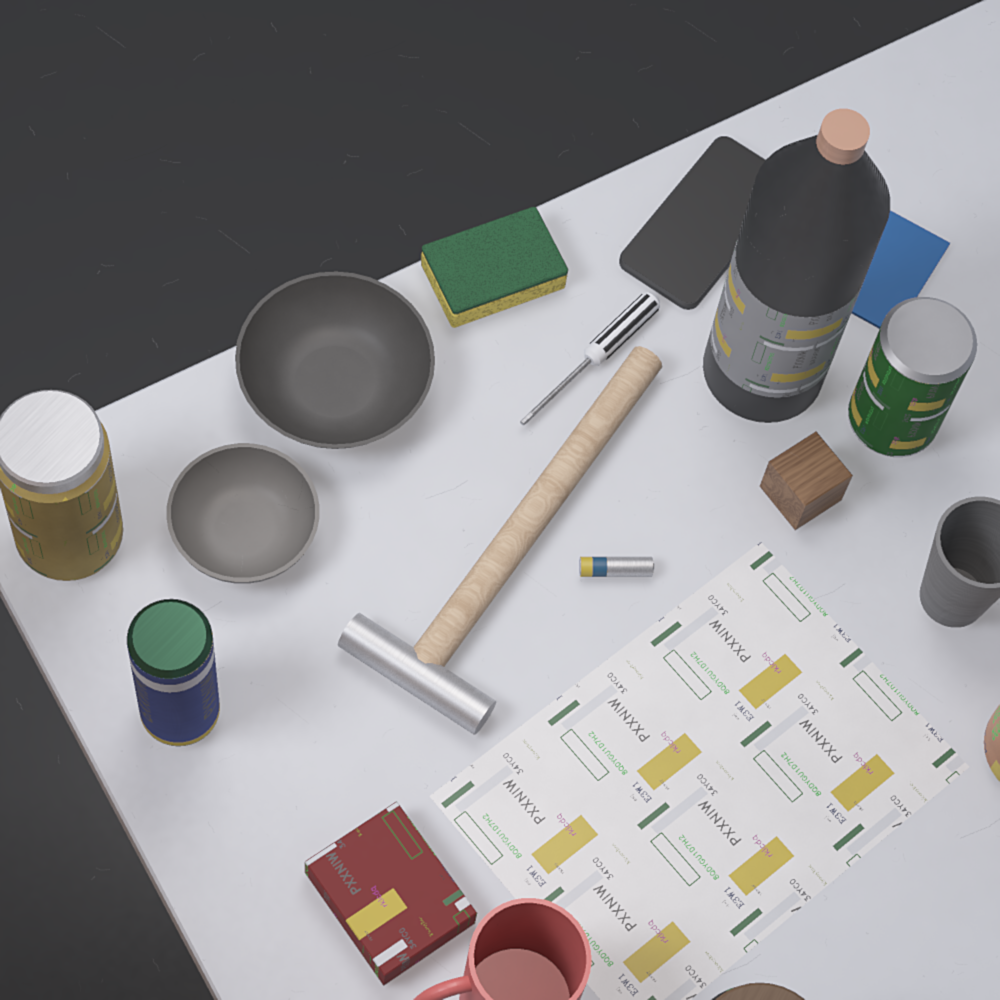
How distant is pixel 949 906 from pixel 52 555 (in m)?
0.633

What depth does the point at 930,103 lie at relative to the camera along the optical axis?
191.8 cm

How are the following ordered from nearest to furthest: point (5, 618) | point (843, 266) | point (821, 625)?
point (843, 266) → point (821, 625) → point (5, 618)

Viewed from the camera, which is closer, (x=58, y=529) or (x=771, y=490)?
(x=58, y=529)

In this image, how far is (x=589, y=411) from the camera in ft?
5.790

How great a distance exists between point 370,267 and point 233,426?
0.820m

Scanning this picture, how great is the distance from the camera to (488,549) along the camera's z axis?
5.625 ft

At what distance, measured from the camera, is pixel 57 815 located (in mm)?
2299

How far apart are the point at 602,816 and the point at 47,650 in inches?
15.20

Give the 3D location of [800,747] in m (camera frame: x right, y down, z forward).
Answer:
(0.202, 0.166, 1.692)

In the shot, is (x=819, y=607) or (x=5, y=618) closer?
(x=819, y=607)

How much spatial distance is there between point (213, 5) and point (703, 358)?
1.071 metres

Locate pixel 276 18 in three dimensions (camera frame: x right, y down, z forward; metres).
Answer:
(-0.238, -0.512, 2.681)

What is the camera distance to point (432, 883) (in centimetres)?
160.8

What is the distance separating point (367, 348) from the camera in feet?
5.881

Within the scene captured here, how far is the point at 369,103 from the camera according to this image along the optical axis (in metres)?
2.644

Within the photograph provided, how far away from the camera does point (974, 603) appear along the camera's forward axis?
1681 mm
